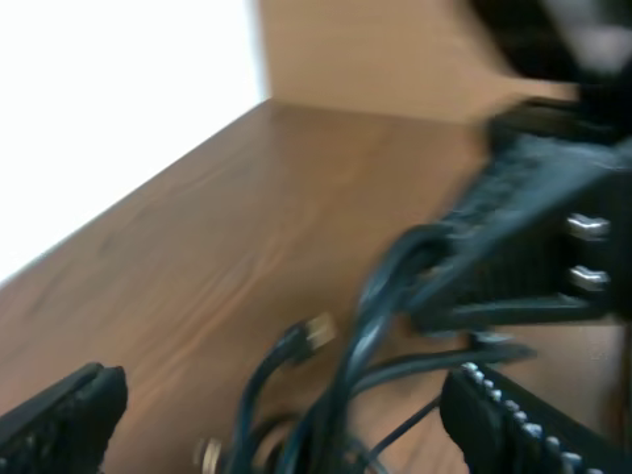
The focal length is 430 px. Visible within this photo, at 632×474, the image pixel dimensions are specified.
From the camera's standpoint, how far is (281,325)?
0.485 meters

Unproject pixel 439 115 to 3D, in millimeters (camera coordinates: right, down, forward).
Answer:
(234, -233, 835)

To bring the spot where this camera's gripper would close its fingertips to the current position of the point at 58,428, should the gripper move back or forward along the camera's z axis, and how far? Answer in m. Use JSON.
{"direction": "back", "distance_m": 0.023}

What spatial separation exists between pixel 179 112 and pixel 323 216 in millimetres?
394

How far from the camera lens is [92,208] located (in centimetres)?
69.1

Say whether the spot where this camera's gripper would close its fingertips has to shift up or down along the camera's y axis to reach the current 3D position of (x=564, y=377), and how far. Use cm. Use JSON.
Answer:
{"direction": "down", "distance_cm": 9.5}

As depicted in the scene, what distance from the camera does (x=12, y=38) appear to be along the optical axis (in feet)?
1.760

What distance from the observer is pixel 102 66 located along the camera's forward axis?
2.153 ft

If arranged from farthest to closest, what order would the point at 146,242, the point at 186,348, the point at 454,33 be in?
the point at 454,33 > the point at 146,242 > the point at 186,348

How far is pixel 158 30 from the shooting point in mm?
739

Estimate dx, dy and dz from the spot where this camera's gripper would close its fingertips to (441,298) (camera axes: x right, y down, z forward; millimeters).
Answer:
(49, -14, 49)

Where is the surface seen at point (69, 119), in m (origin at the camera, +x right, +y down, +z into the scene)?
(-0.377, -0.180, 0.626)

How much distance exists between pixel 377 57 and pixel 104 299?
64.5cm

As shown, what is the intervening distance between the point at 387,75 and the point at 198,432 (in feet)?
2.328

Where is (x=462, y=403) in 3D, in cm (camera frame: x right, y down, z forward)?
(3.2, 3.7, 9.6)

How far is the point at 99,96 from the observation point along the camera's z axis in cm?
66.4

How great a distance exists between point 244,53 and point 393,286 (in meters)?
0.931

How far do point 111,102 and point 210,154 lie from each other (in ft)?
0.684

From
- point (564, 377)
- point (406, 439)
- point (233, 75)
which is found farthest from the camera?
point (233, 75)

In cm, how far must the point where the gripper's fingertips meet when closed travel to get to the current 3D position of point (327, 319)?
39.5

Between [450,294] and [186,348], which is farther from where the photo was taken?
[186,348]

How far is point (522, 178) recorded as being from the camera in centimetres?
14.4

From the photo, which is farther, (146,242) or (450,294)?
(146,242)

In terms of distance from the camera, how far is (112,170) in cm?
71.1

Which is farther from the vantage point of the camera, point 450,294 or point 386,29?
point 386,29

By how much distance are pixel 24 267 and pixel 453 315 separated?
66.7cm

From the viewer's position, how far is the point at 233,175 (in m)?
0.760
